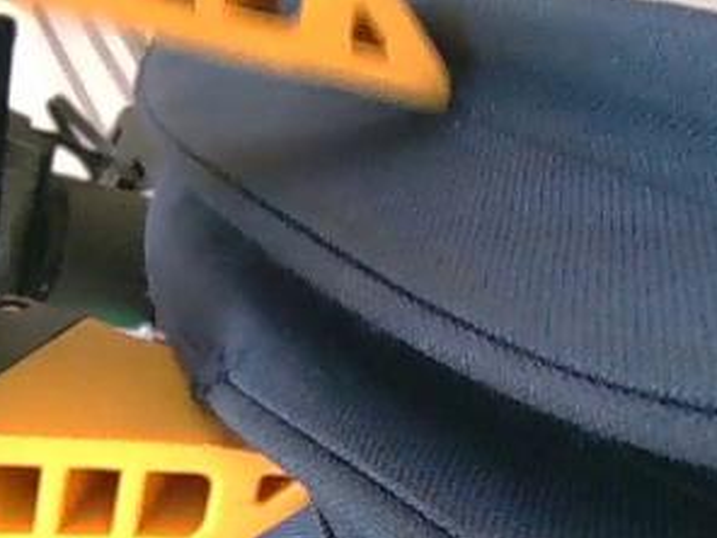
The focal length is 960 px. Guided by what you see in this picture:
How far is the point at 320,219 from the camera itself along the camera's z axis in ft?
0.423

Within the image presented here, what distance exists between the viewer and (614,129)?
11.4cm

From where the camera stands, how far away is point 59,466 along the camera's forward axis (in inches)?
5.06

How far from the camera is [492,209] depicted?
0.392 ft

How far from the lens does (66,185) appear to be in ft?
1.319

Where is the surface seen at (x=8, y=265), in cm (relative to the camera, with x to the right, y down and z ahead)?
(-13.3, -0.1, 36.5)

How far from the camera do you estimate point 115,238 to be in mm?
409

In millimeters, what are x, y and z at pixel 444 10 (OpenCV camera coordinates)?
(12, -35, 136)

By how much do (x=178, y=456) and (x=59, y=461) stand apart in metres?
0.016

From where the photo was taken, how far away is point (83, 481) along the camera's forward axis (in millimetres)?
136

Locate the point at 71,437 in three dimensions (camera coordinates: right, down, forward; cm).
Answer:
(-3.9, 2.3, 12.9)

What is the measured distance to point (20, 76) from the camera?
0.655 meters

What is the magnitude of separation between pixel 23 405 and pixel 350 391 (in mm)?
51

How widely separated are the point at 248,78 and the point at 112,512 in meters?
0.071

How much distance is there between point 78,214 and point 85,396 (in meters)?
0.273

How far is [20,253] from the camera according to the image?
36.9 centimetres

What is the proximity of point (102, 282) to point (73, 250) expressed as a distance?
0.018 metres

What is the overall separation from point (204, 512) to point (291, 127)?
0.059 metres
